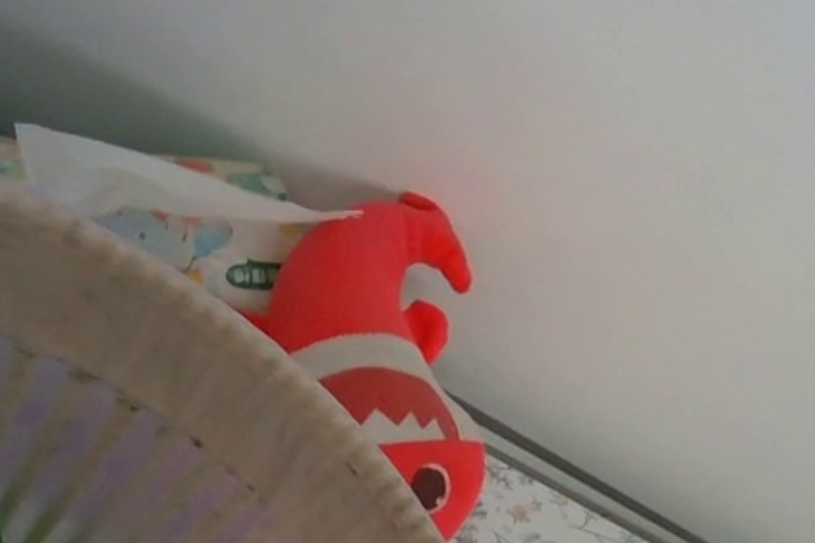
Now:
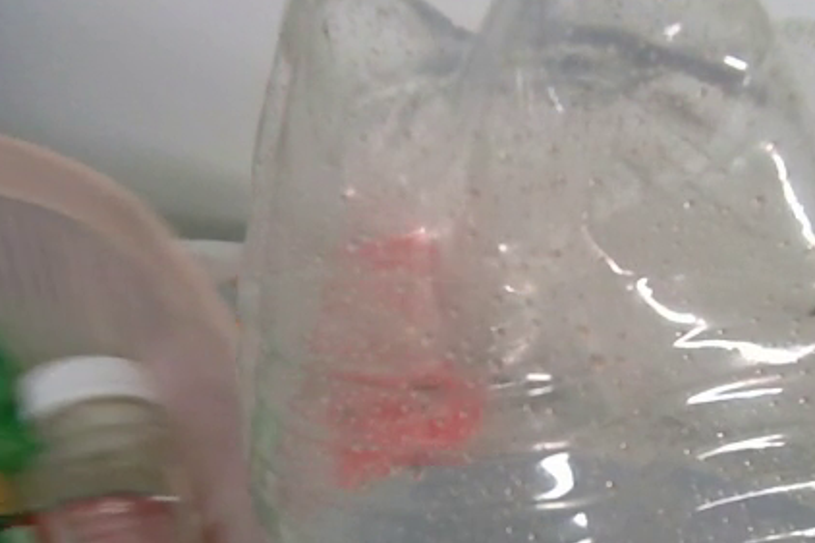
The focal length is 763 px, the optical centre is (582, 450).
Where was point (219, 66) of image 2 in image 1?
out of view
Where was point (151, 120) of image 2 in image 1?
out of view
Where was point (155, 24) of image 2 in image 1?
out of view
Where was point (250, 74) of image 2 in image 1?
out of view
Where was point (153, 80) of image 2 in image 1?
out of view
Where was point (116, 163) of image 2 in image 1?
out of view
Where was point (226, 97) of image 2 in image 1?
out of view
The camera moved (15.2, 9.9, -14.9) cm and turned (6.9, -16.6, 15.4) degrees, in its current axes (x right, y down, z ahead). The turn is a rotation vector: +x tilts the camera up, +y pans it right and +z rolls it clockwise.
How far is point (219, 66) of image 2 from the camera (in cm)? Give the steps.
In image 1: out of view, so can't triangulate
Depth by eye ≈ 50.0 cm
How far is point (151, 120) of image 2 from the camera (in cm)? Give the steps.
In image 1: out of view, so can't triangulate
Depth by eye ≈ 53.2 cm
